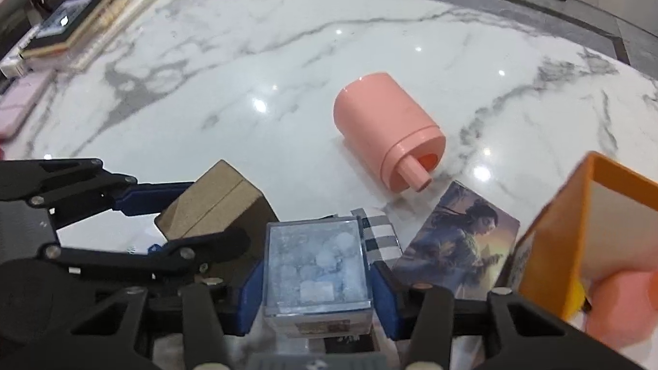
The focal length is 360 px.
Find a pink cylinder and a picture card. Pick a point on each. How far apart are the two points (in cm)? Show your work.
Pink cylinder: at (388, 132), depth ≈ 23.0 cm
Picture card: at (460, 243), depth ≈ 20.0 cm
Gap in the image plane ≈ 7.8 cm
Depth gap = 23.0 - 20.0 = 3.0 cm
Straight-line distance = sqrt(gap in the image plane^2 + depth gap^2) = sqrt(7.8^2 + 3.0^2) = 8.4 cm
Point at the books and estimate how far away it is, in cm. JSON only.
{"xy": [78, 21], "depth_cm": 43.0}
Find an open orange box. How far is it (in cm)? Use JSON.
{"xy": [562, 243], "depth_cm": 12.6}
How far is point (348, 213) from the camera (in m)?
0.260
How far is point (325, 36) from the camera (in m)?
0.380
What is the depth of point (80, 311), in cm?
10.0
